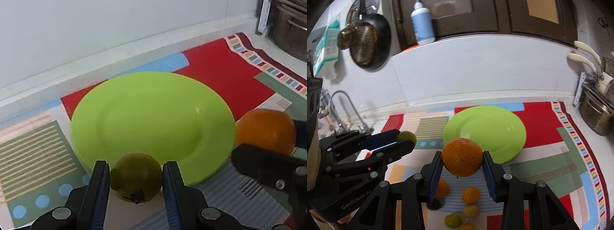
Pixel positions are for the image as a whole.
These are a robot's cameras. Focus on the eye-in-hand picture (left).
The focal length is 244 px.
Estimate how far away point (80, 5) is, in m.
0.314
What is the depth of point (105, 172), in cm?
11.1
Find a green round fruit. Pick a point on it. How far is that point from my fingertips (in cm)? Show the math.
Where the fingertips would meet: pixel (135, 169), depth ≈ 13.1 cm
Green round fruit: pixel (135, 178), depth ≈ 11.0 cm
Forward = object depth - fingertip depth = 11.0 - 13.1 = -2.1 cm
Right of the fingertips ≈ 0.0 cm
Down from the fingertips ≈ -0.1 cm
Total distance = sqrt(forward^2 + right^2 + down^2) = sqrt((-2.1)^2 + 0.0^2 + (-0.1)^2) = 2.1 cm
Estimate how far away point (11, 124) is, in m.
0.321
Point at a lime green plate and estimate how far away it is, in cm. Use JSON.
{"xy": [151, 123], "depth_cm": 33.0}
